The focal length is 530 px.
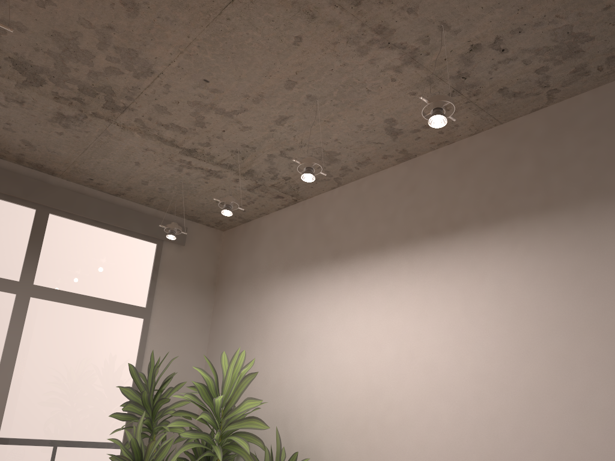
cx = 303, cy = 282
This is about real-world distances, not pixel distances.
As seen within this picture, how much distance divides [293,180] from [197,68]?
4.43 ft

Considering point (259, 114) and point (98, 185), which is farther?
point (98, 185)

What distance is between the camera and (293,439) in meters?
3.72

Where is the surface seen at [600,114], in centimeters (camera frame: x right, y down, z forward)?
(140, -79, 251)

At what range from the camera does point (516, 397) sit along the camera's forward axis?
99.0 inches

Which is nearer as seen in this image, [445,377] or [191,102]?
[445,377]

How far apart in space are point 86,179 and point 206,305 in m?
1.54

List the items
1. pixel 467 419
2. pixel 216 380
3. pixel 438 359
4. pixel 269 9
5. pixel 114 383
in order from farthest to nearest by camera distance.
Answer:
pixel 114 383 > pixel 216 380 > pixel 438 359 > pixel 467 419 > pixel 269 9

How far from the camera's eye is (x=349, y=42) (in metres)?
2.42

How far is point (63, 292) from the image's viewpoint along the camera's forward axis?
4.23 metres

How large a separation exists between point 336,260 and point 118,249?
199 centimetres

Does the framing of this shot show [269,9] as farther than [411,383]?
No

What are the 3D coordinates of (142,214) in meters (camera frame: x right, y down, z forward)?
(-1.43, -0.60, 4.70)

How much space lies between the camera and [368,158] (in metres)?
3.48

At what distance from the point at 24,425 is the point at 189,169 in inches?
89.4

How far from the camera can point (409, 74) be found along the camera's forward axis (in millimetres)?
2594

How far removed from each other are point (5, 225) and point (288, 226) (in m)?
2.18

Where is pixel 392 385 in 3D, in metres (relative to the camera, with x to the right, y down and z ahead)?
(0.52, 0.61, 3.12)

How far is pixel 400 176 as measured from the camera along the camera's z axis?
3473mm

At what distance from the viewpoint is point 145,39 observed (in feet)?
8.33

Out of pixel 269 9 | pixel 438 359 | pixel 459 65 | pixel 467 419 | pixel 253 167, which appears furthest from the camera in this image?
pixel 253 167

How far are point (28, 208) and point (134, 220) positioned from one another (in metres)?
0.83

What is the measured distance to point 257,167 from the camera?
12.4ft
